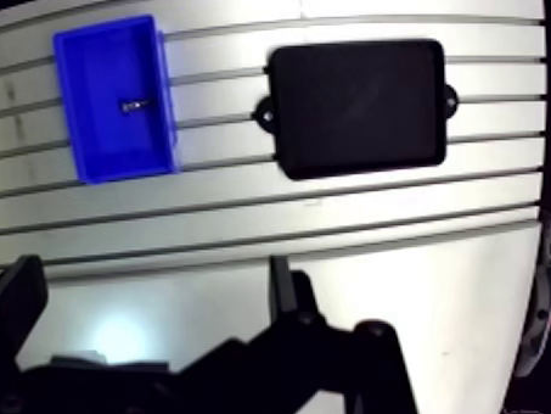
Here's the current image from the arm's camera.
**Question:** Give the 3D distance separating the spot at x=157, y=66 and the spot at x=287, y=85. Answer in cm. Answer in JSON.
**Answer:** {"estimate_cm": 15.0}

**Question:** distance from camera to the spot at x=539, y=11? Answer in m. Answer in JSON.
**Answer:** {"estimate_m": 0.500}

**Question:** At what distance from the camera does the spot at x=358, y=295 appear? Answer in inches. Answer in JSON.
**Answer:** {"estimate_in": 23.3}

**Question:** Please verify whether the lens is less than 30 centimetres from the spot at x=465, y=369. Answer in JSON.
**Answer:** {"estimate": false}

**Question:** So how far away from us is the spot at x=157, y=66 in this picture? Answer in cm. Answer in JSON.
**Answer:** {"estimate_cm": 42.0}

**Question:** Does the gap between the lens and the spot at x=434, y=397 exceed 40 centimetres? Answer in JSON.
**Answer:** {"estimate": true}

